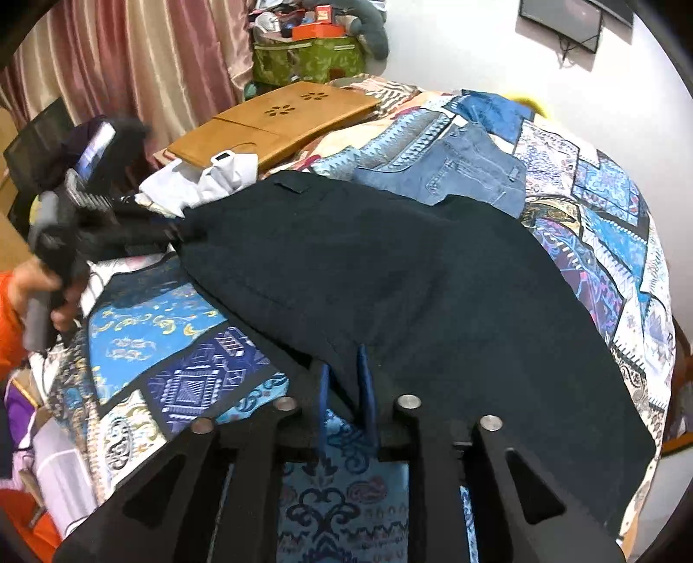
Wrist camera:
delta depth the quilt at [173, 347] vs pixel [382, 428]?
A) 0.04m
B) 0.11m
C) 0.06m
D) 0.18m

C

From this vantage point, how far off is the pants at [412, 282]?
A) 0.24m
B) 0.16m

B

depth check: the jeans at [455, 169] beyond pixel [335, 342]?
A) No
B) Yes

B

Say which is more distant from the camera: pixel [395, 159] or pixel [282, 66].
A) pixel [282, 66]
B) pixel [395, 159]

A

